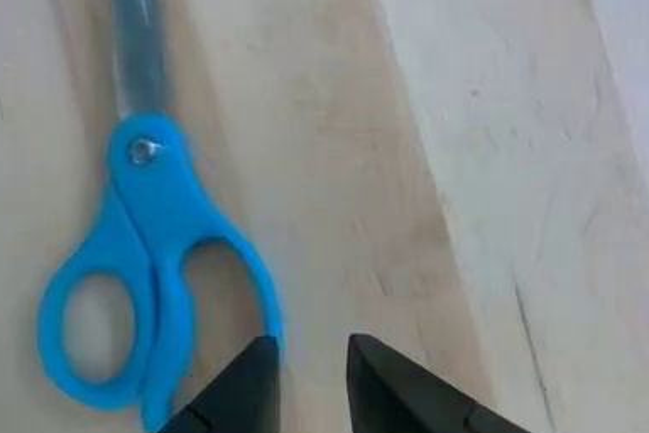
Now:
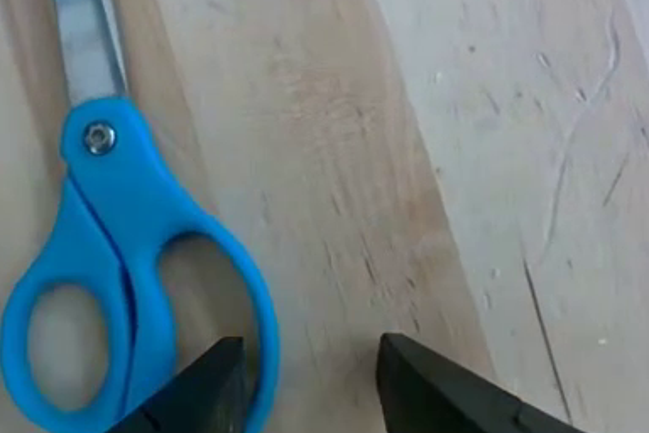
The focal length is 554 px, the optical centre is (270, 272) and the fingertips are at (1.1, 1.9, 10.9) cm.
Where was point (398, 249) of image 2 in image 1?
[406, 264]
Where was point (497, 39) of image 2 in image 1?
[497, 85]
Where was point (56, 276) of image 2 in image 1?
[94, 270]
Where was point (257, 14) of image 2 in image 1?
[288, 56]
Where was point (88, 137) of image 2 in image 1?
[131, 149]
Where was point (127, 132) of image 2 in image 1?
[166, 146]
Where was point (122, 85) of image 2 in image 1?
[164, 104]
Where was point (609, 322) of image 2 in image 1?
[586, 333]
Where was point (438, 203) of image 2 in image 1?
[442, 226]
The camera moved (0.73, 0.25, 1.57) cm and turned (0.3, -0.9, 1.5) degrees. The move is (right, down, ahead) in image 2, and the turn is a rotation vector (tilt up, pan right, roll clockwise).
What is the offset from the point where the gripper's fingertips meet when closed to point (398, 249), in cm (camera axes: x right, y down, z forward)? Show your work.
Match in image 1: (406, 264)
Lens distortion: small
Corrected for the turn = (406, 264) rotated by (-0.3, 0.9, -1.5) degrees = (415, 263)
Parallax in x = 415 − 398 = 17 px
Pixels from centre = 415 − 270 = 145 px
Depth = (focal length × move right − pixels from centre × move ahead) ÷ parallax = (554 × 0.73 − 145 × 1.57) ÷ 17 = (404.42 − 227.65) ÷ 17 = 176.77 ÷ 17 = 10.4 cm
Right of the camera = (x − centre x) × depth ÷ focal length = (398 − 270) × 10.4 ÷ 554 = 2.4 cm
Down from the camera = (y − centre y) × depth ÷ focal length = (249 − 272) × 10.4 ÷ 554 = -0.4 cm
Offset = (right, down, depth) − fingertips = (2.4, -0.4, 10.4) − (1.1, 1.9, 10.9) = (1.3, -2.3, -0.5) cm
If I closed now, would that point be between the fingertips? no
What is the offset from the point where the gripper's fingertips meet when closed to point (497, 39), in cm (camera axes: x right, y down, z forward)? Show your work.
Match in image 1: (497, 85)
Lens distortion: small
Corrected for the turn = (497, 85) rotated by (-0.3, 0.9, -1.5) degrees = (502, 81)
Parallax in y = 81 − 39 = 42 px
Pixels from centre = 81 − 272 = -191 px
Depth = (focal length × move down − pixels from centre × move ahead) ÷ parallax = (554 × 0.25 − (-191) × 1.57) ÷ 42 = (138.5 − (-299.87)) ÷ 42 = 438.37 ÷ 42 = 10.4 cm
Right of the camera = (x − centre x) × depth ÷ focal length = (497 − 270) × 10.4 ÷ 554 = 4.3 cm
Down from the camera = (y − centre y) × depth ÷ focal length = (39 − 272) × 10.4 ÷ 554 = -4.4 cm
Offset = (right, down, depth) − fingertips = (4.3, -4.4, 10.4) − (1.1, 1.9, 10.9) = (3.2, -6.3, -0.5) cm
If I closed now, would that point be between the fingertips? no
